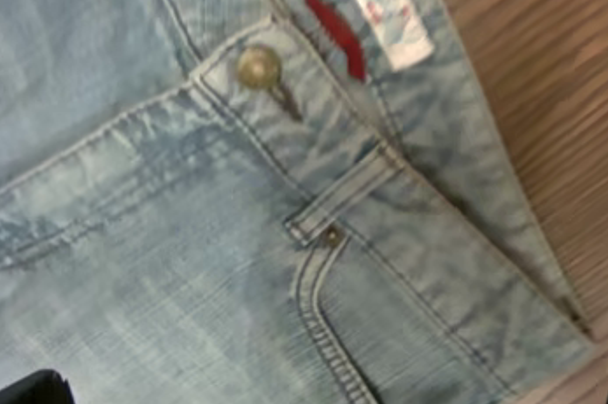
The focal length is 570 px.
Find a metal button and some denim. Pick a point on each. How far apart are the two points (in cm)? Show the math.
Metal button: at (260, 60), depth ≈ 23.3 cm
Denim: at (72, 208), depth ≈ 25.4 cm
Gap across the image ≈ 10.6 cm
Depth gap = 25.4 - 23.3 = 2.1 cm
Total distance = √(gap across the image² + depth gap²) = √(10.6² + 2.1²) = 10.8 cm
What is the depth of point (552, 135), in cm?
23.1
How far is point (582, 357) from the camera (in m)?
0.25
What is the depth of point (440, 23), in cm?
22.4
